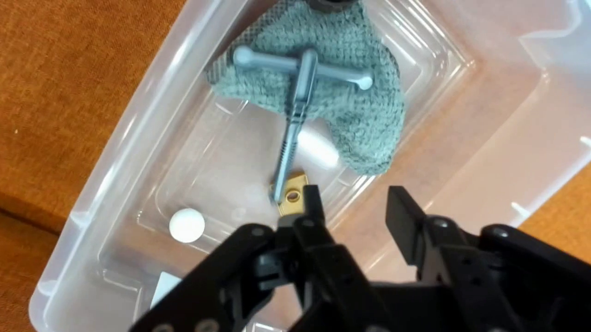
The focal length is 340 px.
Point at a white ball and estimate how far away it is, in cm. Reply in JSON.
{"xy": [187, 222], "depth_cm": 37.0}
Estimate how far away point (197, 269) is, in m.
0.099
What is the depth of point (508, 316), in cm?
7.4
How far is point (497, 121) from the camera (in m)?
0.303
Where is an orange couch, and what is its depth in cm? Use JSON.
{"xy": [81, 45], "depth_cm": 28.0}
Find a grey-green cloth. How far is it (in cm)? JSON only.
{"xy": [362, 114], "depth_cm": 27.7}
